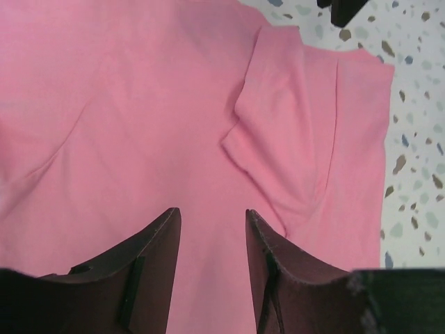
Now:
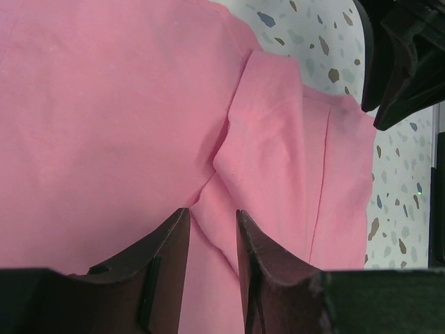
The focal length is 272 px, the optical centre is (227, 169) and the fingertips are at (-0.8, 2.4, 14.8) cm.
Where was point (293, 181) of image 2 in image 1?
[301, 119]
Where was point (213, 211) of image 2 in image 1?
[239, 145]
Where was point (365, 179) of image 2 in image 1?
[382, 118]
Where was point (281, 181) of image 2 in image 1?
[291, 119]
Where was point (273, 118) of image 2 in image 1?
[280, 74]
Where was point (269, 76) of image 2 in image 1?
[276, 44]
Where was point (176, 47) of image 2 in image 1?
[202, 35]
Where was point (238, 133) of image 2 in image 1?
[252, 89]
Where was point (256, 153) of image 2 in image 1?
[268, 101]
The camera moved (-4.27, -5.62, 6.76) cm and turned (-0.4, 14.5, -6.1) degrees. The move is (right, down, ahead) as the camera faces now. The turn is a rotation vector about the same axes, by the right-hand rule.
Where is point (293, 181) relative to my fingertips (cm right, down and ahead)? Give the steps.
Match in image 1: (301, 119)
Lens distortion: small
Without the rotation = (301, 119) rotated by (0.4, -14.5, 6.1) degrees = (235, 123)
Parallax in x = 235 - 293 = -58 px
Pixels from centre = 235 - 227 = 8 px
Depth = (focal length * move right - pixels from centre * move ahead) / parallax = (272 * (-4.27) - 8 * 6.76) / (-58) = (-1161.44 - 54.08) / (-58) = -1215.52 / (-58) = 21.0 cm
Right of the camera = (x - centre x) * depth / focal length = (293 - 227) * 21.0 / 272 = 5.1 cm
Down from the camera = (y - centre y) * depth / focal length = (181 - 169) * 21.0 / 272 = 0.9 cm
Offset = (right, down, depth) - fingertips = (5.1, 0.9, 21.0) - (-0.8, 2.4, 14.8) = (5.9, -1.5, 6.2) cm
Would closing now pinch that exact spot? no
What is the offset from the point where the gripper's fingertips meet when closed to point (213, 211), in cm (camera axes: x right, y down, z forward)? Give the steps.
Match in image 1: (239, 145)
Lens distortion: small
Without the rotation = (239, 145) rotated by (0.4, -14.5, 6.1) degrees = (172, 140)
Parallax in y = 140 - 211 = -71 px
Pixels from centre = 140 - 169 = -29 px
Depth = (focal length * move down - pixels from centre * move ahead) / parallax = (272 * (-5.62) - (-29) * 6.76) / (-71) = (-1528.64 - (-196.04)) / (-71) = -1332.6 / (-71) = 18.8 cm
Right of the camera = (x - centre x) * depth / focal length = (213 - 227) * 18.8 / 272 = -1.0 cm
Down from the camera = (y - centre y) * depth / focal length = (211 - 169) * 18.8 / 272 = 2.9 cm
Offset = (right, down, depth) - fingertips = (-1.0, 2.9, 18.8) - (-0.8, 2.4, 14.8) = (-0.2, 0.5, 4.0) cm
Would closing now pinch that exact spot? no
